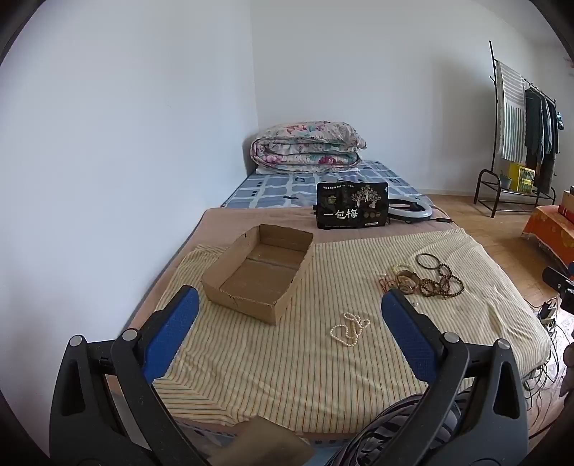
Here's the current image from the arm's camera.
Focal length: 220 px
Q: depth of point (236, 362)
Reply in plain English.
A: It's roughly 31.3 centimeters from the lens.
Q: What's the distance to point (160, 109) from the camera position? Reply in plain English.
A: Roughly 49.4 centimeters.
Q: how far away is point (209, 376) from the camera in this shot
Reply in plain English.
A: Roughly 28.2 centimeters from the viewpoint.
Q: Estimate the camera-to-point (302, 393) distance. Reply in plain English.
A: Close to 26.1 centimeters.
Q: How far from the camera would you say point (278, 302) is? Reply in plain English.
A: Maybe 36.7 centimeters.
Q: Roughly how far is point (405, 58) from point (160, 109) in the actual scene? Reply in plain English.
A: Roughly 199.6 centimeters.
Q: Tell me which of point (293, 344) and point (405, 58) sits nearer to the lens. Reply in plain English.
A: Pretty sure it's point (293, 344).
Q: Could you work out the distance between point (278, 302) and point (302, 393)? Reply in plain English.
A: Close to 16.3 centimeters.
